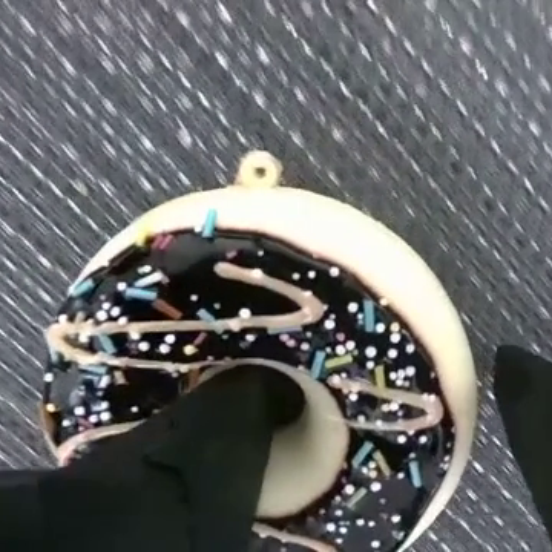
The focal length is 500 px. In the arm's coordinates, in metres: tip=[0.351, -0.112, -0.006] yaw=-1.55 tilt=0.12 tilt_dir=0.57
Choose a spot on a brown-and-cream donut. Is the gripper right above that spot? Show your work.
Brown-and-cream donut: at (293, 368)
Going straight down, the gripper lands at: (390, 364)
Offset right in the image ≈ -0.017 m
Offset up in the image ≈ 0.009 m
Image right, in the arm's axes = (cos(yaw), sin(yaw)) = (cos(-1.55), sin(-1.55)) = (0.021, -1.000)
Image up, in the arm's axes = (-sin(yaw), cos(yaw)) = (1.000, 0.021)
Move = offset right × image right + offset up × image up = -0.017 × (0.021, -1.000) + 0.009 × (1.000, 0.021) = (0.009, 0.017) m
Target = tip + move = (0.351, -0.112) + (0.009, 0.017) = (0.360, -0.095) m
Distance to move = √(0.009² + 0.017²) = 0.019 m
Lined up (within 0.02 m)? 0.019 < 0.02, so yes
